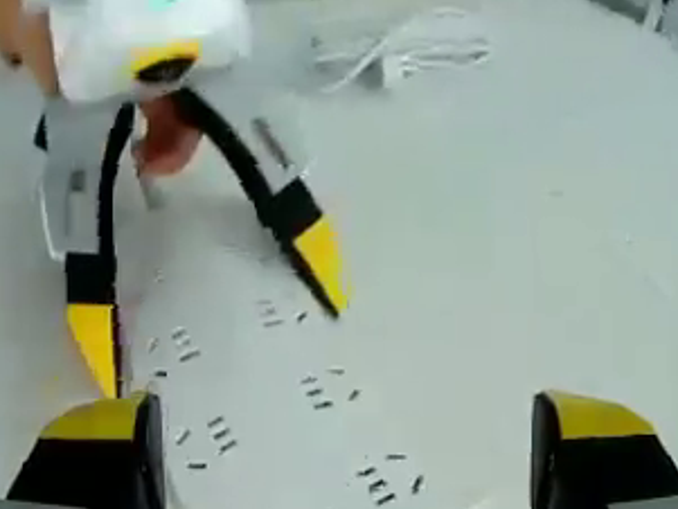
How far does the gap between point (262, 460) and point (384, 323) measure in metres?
0.097

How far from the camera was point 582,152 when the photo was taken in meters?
0.364

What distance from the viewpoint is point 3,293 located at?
0.239 metres

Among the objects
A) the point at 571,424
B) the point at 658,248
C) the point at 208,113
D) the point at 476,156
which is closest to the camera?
the point at 571,424

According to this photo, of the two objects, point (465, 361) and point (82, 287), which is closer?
point (82, 287)

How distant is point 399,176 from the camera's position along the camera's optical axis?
1.082ft

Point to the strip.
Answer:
(323, 406)

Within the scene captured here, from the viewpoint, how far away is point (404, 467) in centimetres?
18.5

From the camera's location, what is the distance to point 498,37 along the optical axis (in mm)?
548

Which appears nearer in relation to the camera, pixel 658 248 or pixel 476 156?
pixel 658 248

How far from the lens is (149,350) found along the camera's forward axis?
209 mm

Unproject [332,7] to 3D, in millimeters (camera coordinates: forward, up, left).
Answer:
(589, 336, 10)

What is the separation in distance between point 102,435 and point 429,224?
0.798 ft

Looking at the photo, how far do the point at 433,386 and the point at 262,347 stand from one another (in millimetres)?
82

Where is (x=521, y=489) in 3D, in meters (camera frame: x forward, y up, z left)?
(0.179, -0.105, -0.078)

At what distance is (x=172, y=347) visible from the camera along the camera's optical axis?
0.693 ft

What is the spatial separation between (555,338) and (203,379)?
0.587 ft

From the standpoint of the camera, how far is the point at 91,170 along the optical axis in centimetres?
18.5
